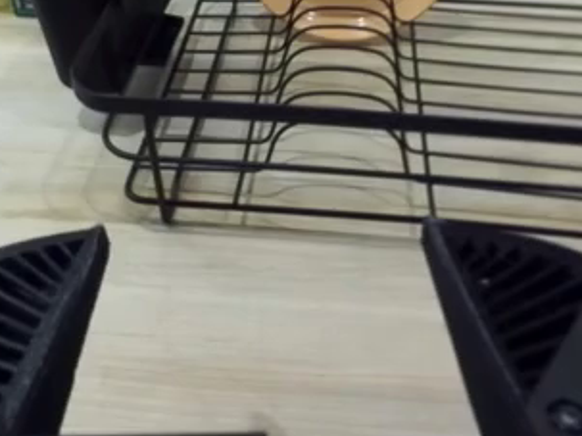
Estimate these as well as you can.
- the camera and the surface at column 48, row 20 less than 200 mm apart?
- no
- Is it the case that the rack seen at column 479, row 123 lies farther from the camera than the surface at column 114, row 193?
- no
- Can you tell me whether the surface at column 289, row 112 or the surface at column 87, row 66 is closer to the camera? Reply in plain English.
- Should be the surface at column 289, row 112.
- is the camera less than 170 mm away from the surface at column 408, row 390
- no
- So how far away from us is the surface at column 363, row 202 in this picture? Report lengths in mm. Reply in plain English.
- About 425 mm.
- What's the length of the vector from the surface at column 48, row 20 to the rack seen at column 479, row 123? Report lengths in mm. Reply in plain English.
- Somewhere around 254 mm.
